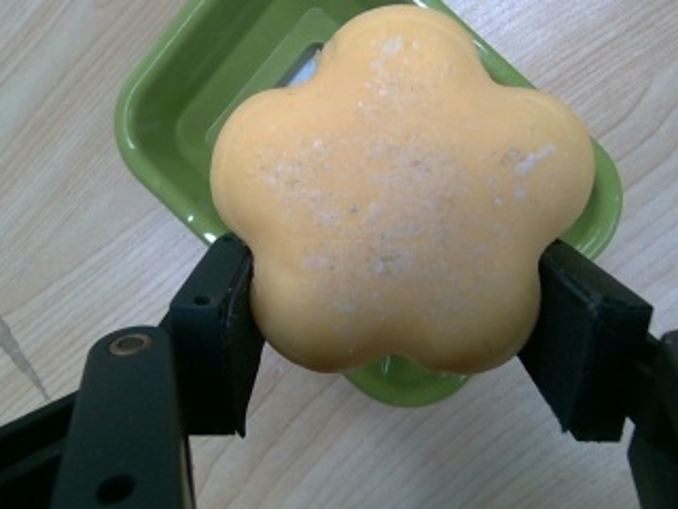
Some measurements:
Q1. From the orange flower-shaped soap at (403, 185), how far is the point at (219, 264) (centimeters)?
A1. About 3.7 cm

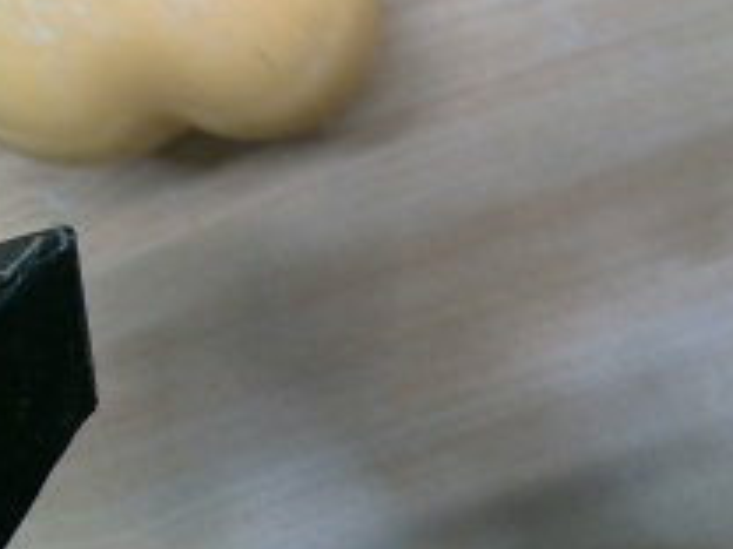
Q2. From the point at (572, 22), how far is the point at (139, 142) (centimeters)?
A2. About 6.2 cm

